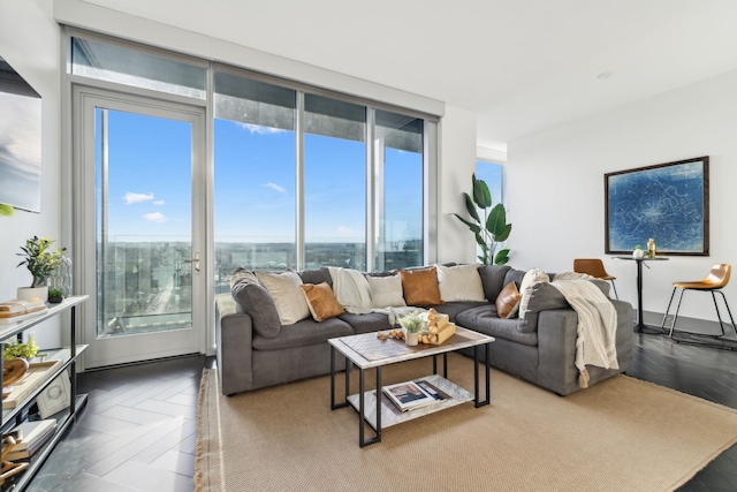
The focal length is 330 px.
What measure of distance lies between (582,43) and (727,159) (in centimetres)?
244

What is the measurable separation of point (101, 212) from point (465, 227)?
4326mm

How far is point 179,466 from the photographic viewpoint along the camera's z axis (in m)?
1.63

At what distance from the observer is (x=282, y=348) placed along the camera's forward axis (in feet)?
8.18

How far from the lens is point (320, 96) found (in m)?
3.88

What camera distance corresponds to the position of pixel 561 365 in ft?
7.44

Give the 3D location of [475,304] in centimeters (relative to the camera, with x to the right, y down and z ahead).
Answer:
(113, 63, 350)

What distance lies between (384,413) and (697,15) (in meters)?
4.15

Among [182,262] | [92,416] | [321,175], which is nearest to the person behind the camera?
[92,416]

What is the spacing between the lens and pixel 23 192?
6.44ft

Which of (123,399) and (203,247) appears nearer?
(123,399)

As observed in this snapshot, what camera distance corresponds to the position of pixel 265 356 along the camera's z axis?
2430mm

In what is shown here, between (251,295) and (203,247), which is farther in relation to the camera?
(203,247)

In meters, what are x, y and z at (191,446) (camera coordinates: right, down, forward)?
(-0.96, 1.09, 1.78)

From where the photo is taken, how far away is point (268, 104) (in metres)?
3.66

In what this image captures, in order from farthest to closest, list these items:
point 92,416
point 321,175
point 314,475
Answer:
point 321,175
point 92,416
point 314,475

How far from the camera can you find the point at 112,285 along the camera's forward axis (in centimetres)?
294

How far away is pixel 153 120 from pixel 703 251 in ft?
20.7

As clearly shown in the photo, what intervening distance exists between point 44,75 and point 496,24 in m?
3.62

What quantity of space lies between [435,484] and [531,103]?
4923mm

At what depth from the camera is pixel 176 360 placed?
120 inches

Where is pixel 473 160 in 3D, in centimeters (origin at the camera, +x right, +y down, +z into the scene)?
(159, -129, 496)

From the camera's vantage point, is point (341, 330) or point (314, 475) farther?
point (341, 330)
